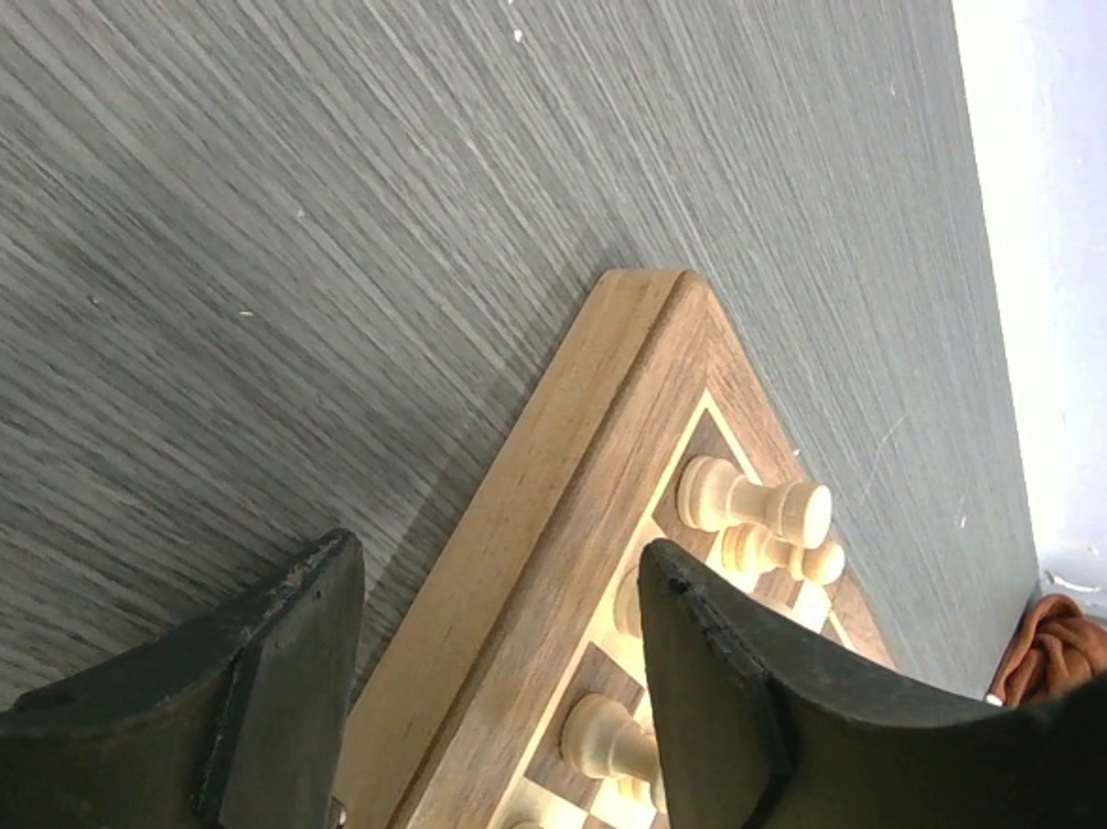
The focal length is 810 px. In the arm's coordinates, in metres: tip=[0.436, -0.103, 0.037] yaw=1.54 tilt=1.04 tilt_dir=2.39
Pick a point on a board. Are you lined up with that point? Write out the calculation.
Board: at (512, 643)
Going straight down, the gripper lands at: (417, 533)
Error right in the picture ≈ 0.002 m
Error up in the picture ≈ -0.017 m
Picture right, in the arm's axes = (cos(yaw), sin(yaw)) = (cos(1.54), sin(1.54)) = (0.031, 1.000)
Picture up, in the arm's axes = (-sin(yaw), cos(yaw)) = (-1.000, 0.031)
Move = error right × picture right + error up × picture up = 0.002 × (0.031, 1.000) + (-0.017) × (-1.000, 0.031) = (0.017, 0.001) m
New position = tip + move = (0.436, -0.103) + (0.017, 0.001) = (0.453, -0.102) m
Distance to move = √(0.017² + 0.001²) = 0.017 m
Lined up (within 0.02 m)? 0.017 < 0.02, so yes
